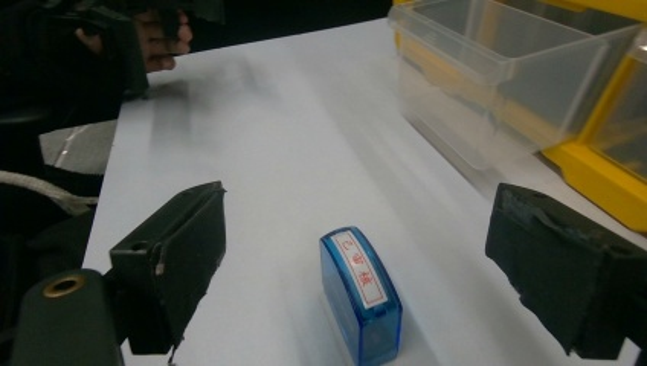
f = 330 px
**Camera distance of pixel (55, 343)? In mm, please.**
approximately 48 millimetres

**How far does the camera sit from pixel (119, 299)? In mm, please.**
approximately 65 millimetres

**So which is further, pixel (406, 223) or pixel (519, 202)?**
pixel (406, 223)

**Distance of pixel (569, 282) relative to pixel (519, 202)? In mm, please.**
approximately 22 millimetres

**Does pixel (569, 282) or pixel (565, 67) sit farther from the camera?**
pixel (565, 67)

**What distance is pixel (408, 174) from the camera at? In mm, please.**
approximately 262 millimetres

